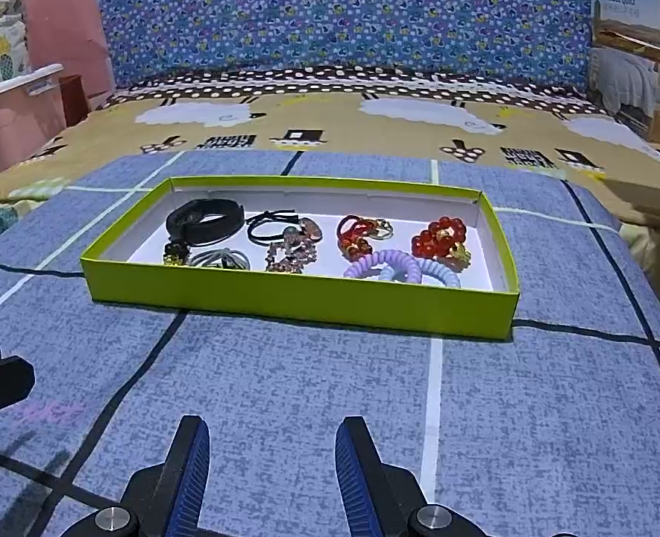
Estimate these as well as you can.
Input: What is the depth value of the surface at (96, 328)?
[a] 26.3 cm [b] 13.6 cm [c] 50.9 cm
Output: [a] 26.3 cm
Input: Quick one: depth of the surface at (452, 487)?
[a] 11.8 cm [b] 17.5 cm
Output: [b] 17.5 cm
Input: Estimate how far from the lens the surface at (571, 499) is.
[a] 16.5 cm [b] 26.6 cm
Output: [a] 16.5 cm
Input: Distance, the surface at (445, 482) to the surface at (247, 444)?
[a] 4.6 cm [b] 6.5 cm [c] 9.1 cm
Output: [c] 9.1 cm
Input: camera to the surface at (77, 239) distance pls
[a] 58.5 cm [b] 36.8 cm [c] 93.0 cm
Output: [b] 36.8 cm
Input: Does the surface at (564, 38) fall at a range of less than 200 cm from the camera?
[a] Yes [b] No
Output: [a] Yes
